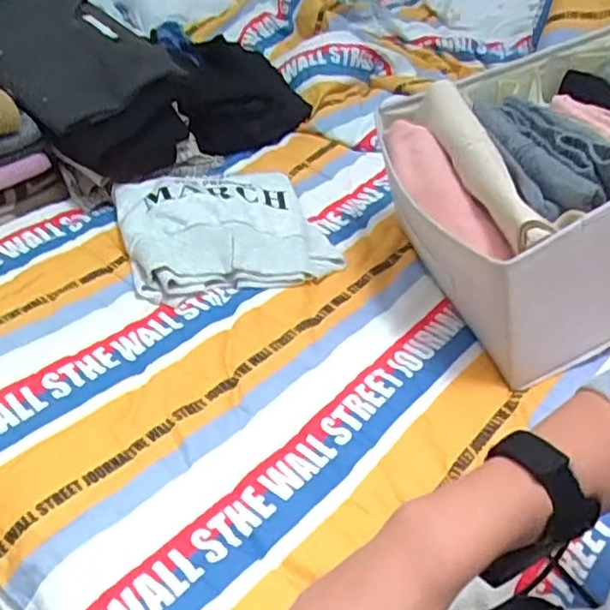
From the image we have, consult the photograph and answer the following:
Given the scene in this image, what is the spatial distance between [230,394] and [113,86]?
0.506 metres

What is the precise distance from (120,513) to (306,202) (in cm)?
57.1

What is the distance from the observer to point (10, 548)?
1.839 ft

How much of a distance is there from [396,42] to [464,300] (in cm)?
73.8

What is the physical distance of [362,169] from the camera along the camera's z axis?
1.110 meters

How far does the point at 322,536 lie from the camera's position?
57.8 centimetres

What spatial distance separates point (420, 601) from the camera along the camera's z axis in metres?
0.340

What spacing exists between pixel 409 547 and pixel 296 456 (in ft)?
0.991

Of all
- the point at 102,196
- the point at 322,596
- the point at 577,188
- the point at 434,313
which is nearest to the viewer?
the point at 322,596

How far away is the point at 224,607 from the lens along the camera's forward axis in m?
0.521

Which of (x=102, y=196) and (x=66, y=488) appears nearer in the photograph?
(x=66, y=488)

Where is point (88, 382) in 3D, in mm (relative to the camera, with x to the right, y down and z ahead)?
(-232, 83, 697)

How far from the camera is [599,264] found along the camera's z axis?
0.666 metres

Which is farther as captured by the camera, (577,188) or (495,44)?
(495,44)

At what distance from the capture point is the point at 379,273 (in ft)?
2.949

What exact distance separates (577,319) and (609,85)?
0.324 meters

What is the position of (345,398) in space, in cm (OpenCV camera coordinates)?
(4.4, 10.2, 70.4)

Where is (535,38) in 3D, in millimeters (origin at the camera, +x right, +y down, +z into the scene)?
(434, -501, 1225)

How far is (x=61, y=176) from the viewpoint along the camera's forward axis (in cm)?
94.8

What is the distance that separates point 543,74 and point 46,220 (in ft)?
2.313

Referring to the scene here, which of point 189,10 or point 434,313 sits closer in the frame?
point 434,313

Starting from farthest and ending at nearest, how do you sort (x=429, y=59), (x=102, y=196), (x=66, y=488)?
(x=429, y=59)
(x=102, y=196)
(x=66, y=488)

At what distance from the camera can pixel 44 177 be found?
934 mm
